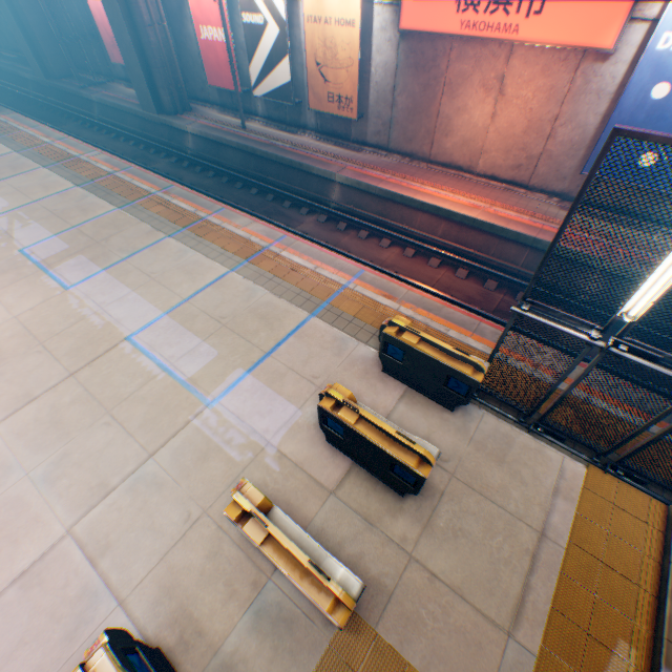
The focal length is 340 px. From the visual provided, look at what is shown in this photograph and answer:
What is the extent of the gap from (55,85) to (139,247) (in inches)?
981

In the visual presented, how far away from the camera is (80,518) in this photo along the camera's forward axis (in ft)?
18.0

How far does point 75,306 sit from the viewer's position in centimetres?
880

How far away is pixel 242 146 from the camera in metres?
16.4

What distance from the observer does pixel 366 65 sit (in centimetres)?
1332

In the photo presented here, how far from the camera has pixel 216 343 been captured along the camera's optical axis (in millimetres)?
7918

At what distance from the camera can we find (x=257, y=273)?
381 inches

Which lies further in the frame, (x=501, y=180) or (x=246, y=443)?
(x=501, y=180)

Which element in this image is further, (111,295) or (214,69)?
(214,69)

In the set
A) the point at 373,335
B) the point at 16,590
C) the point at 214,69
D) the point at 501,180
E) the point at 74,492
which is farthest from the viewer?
the point at 214,69

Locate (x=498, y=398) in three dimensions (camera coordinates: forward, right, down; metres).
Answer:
(6.74, 3.26, 1.25)

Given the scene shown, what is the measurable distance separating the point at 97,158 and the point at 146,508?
54.3 ft

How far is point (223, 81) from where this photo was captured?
1734cm

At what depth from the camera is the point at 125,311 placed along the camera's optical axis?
866 cm

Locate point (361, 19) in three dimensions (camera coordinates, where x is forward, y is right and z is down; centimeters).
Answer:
(1244, 95, -1172)

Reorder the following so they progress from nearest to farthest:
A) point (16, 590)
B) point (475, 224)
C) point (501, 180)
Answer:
point (16, 590) < point (475, 224) < point (501, 180)

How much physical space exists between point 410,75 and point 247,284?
10.4 m

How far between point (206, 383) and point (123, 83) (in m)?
27.7

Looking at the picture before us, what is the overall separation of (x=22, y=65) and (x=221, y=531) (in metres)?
42.1

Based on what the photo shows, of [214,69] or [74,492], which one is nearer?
[74,492]

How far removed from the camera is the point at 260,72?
15672mm

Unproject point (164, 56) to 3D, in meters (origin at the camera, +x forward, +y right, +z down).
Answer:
(17.06, -8.72, -14.21)

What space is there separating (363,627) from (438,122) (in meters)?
15.3
